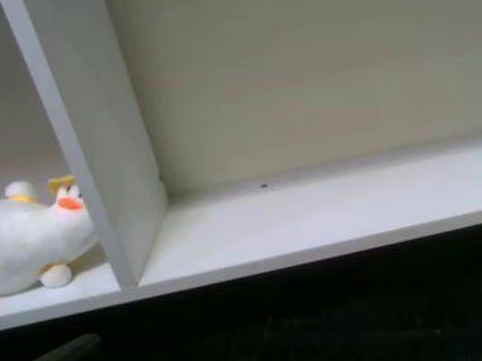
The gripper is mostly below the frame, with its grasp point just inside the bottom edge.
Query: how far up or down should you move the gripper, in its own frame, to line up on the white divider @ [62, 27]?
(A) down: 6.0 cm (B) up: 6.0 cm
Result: B
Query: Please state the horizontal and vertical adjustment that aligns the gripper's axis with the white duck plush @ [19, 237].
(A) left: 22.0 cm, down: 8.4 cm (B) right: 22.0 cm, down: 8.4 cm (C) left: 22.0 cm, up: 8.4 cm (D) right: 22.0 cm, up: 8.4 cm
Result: A
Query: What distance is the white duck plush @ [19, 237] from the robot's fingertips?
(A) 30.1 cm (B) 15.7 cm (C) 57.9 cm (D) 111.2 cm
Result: A
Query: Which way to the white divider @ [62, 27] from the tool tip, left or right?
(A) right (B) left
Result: B
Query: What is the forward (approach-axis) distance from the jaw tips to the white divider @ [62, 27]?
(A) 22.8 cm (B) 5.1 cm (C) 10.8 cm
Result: A
